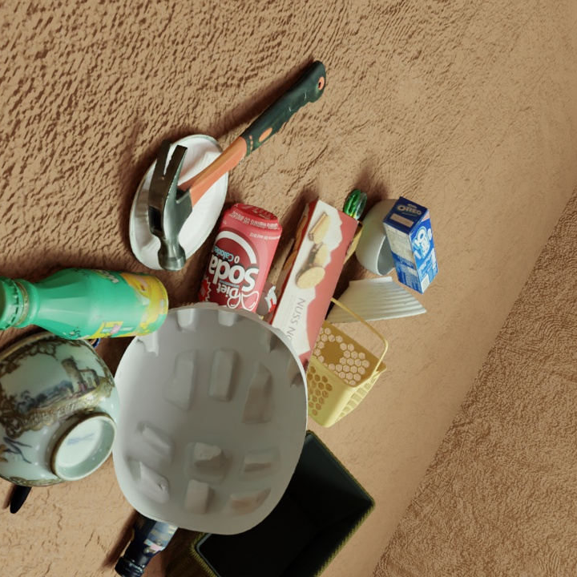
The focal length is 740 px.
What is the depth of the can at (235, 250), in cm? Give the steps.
Endpoints: (257, 206), (226, 306)
Physical size ~ 12.9 cm
Apparent size = sqrt((257 - 226)**2 + (306 - 206)**2) = 105 px
Depth = focal length * physical size / apparent size = 740 * 12.9 / 105 = 90.9 cm
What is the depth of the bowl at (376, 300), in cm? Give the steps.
Endpoints: (327, 318), (424, 307)
Physical size ~ 17.2 cm
Apparent size = sqrt((424 - 327)**2 + (318 - 307)**2) = 98 px
Depth = focal length * physical size / apparent size = 740 * 17.2 / 98 = 129.9 cm
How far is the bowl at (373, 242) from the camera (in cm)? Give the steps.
Endpoints: (380, 201), (379, 276)
Physical size ~ 12.9 cm
Apparent size = sqrt((380 - 379)**2 + (276 - 201)**2) = 75 px
Depth = focal length * physical size / apparent size = 740 * 12.9 / 75 = 127.3 cm
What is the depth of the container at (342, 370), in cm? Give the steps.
Endpoints: (362, 319), (322, 427)
Physical size ~ 17.4 cm
Apparent size = sqrt((362 - 322)**2 + (427 - 319)**2) = 115 px
Depth = focal length * physical size / apparent size = 740 * 17.4 / 115 = 112.0 cm
